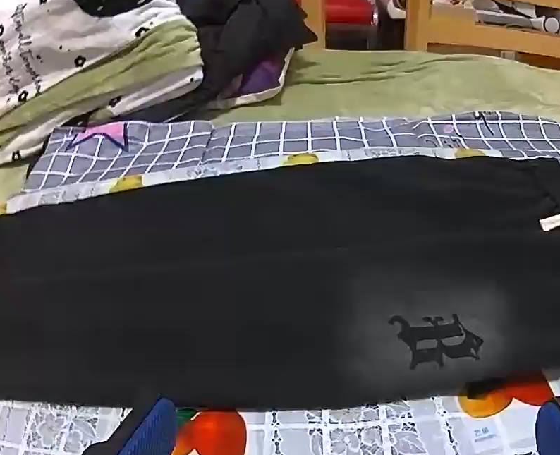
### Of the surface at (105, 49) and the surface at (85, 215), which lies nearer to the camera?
surface at (85, 215)

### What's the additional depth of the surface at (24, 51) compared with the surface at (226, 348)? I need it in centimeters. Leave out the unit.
35.8

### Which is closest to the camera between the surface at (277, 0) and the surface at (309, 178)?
surface at (309, 178)

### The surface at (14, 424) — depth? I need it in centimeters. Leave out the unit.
30.3

